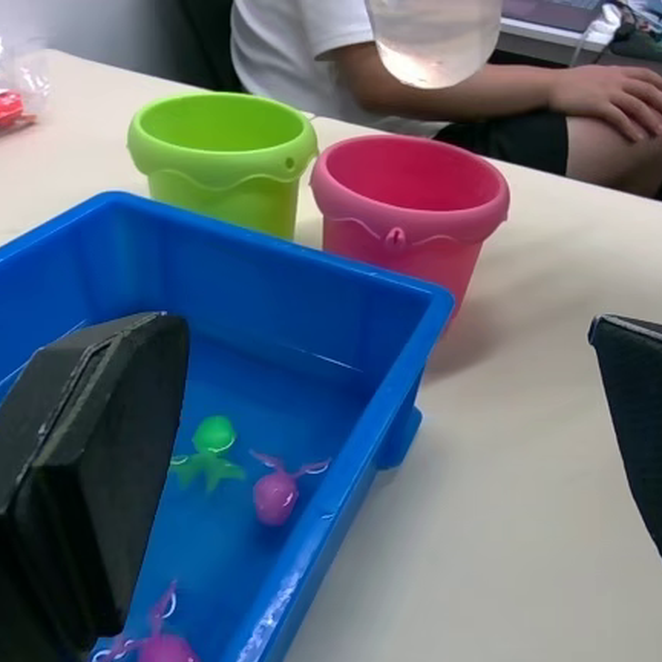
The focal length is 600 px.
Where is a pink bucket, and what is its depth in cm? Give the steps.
Location: (389, 215)
Endpoints: (317, 161), (482, 243)
Span in pixels = √((482 - 317)² + (243 - 161)²) = 184 px
True span ≈ 10.0 cm
Distance = focal length × true span / span in pixels = 600 × 10.0 / 184 = 32.6 cm
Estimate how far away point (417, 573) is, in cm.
25.2
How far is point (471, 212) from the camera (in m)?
0.309
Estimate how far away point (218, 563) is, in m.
0.233
